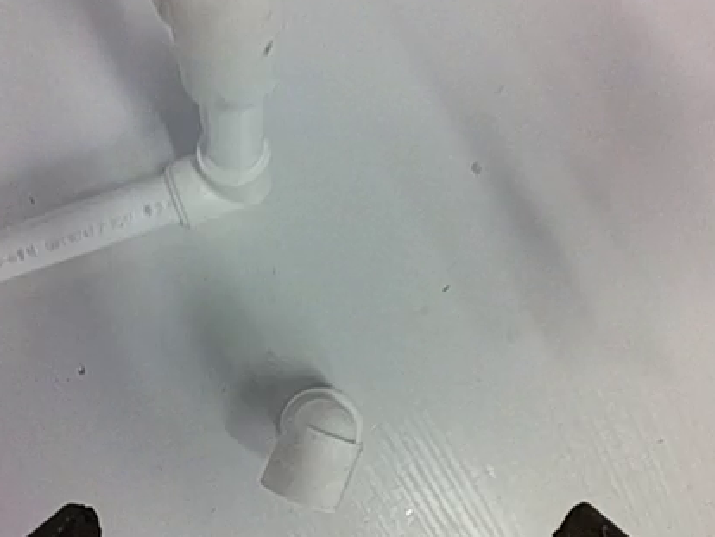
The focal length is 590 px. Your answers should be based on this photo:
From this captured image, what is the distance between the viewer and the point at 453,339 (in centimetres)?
30.2

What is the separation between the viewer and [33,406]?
264 mm

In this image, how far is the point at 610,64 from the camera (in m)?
0.368

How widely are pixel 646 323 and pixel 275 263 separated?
0.713ft

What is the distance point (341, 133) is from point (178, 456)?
0.193m

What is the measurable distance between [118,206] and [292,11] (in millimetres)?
168

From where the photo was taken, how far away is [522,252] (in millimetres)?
320

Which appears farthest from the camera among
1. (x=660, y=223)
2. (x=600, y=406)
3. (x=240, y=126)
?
(x=660, y=223)

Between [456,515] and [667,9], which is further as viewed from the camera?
[667,9]

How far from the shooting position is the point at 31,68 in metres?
0.311

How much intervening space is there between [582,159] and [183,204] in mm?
237

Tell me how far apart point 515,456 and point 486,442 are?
0.060ft

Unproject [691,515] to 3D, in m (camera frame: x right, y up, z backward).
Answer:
(0.200, -0.149, -0.293)

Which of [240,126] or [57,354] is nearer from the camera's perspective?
[240,126]

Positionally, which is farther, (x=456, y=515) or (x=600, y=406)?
(x=600, y=406)

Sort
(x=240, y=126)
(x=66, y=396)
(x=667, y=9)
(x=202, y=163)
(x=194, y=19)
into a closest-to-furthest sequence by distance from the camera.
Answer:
(x=194, y=19)
(x=240, y=126)
(x=202, y=163)
(x=66, y=396)
(x=667, y=9)

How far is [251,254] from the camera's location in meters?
0.300

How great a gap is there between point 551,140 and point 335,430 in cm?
22.1

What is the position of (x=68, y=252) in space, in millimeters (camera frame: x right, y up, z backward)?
(-140, 7, -263)

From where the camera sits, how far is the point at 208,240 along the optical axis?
29.8cm

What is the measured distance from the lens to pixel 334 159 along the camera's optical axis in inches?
12.60

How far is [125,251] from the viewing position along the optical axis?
0.291 m

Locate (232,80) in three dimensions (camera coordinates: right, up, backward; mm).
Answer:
(-37, 56, -166)
